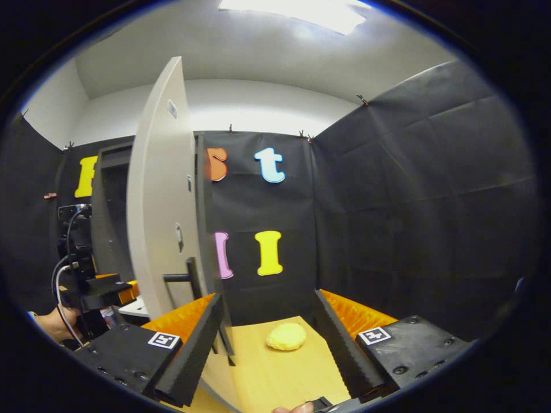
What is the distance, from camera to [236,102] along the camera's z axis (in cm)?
133.3

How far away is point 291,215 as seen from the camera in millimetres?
1130

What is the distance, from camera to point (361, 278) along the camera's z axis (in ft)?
2.530

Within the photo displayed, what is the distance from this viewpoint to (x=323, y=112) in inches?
63.02

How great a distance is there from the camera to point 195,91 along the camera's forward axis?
126.9 cm

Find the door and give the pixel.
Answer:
[157, 195]

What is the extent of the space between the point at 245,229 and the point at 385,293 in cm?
82.5

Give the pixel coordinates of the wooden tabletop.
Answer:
(269, 373)

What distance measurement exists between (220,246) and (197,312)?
90.5cm

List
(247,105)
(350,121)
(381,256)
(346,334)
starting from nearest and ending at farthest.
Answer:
1. (346,334)
2. (381,256)
3. (350,121)
4. (247,105)

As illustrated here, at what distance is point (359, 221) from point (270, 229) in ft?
1.651

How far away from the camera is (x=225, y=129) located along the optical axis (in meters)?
1.129

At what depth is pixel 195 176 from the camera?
17.41 inches

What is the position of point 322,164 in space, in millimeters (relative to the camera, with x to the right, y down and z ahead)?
(309, -306, 1143)

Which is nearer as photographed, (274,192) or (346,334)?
(346,334)

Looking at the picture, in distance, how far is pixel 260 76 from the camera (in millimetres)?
1519

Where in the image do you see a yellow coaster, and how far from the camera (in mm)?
(287, 335), 559 mm

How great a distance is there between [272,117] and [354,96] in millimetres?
1321

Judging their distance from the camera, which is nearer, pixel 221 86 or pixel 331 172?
pixel 331 172

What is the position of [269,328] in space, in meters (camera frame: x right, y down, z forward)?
(-0.019, 0.698, 0.738)
